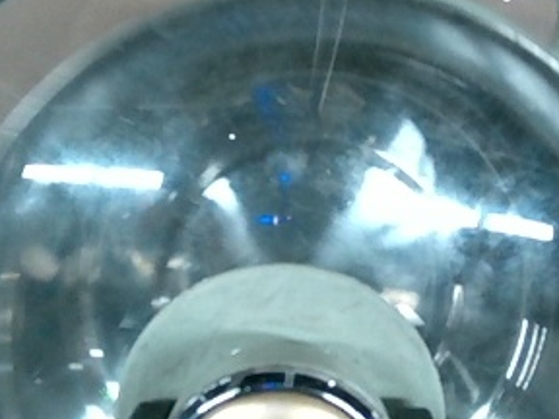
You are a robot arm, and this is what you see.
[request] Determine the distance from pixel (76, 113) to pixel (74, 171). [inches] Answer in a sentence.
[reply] The Euclidean distance from pixel (76, 113) to pixel (74, 171) measures 0.7 inches.
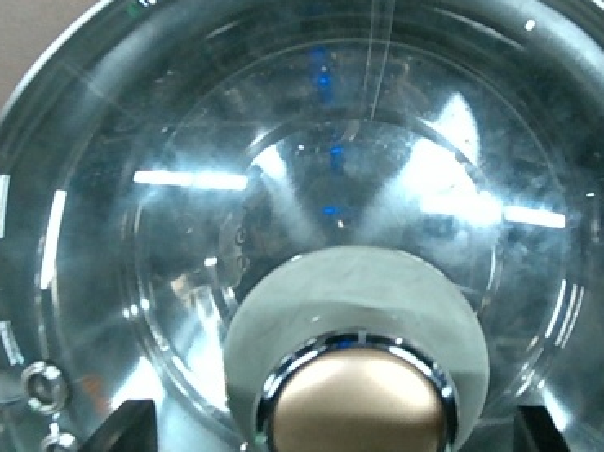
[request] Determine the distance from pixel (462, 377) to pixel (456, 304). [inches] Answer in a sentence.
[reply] The Euclidean distance from pixel (462, 377) to pixel (456, 304) measures 0.7 inches.
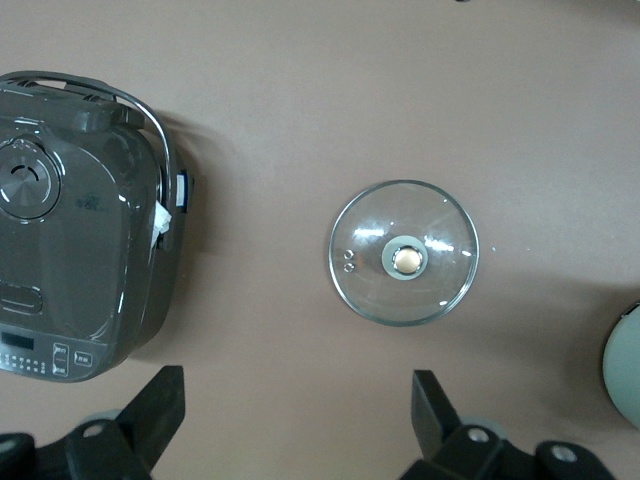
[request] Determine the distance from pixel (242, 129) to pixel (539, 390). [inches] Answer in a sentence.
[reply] The Euclidean distance from pixel (242, 129) to pixel (539, 390) measures 26.0 inches.
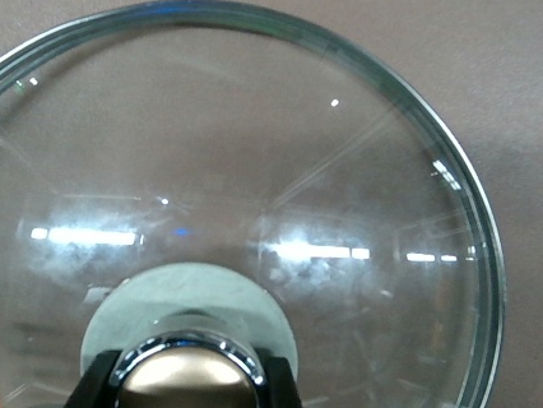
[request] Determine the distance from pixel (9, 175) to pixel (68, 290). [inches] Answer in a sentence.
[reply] The Euclidean distance from pixel (9, 175) to pixel (68, 290) measures 2.1 inches.
